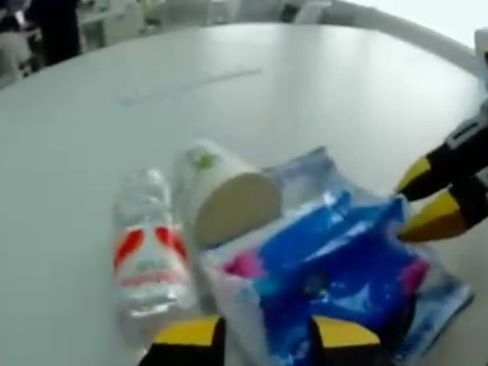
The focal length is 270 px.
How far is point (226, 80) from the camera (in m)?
0.47
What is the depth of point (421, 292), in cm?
18.7
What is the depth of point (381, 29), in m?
1.98
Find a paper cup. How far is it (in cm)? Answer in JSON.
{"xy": [229, 199], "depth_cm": 17.7}
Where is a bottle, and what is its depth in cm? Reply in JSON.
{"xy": [156, 293], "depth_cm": 12.7}
